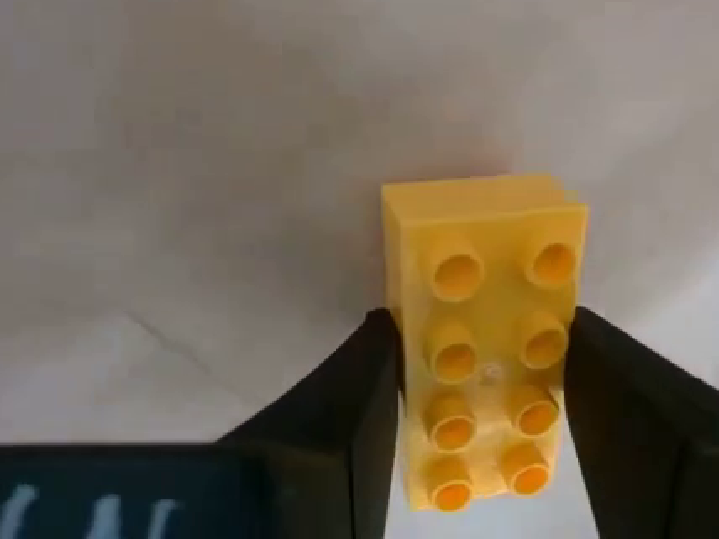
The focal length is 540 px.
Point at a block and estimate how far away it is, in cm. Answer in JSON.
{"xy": [481, 234], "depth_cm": 8.8}
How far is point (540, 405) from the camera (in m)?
0.103
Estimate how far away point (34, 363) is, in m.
0.094
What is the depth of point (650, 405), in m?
0.067
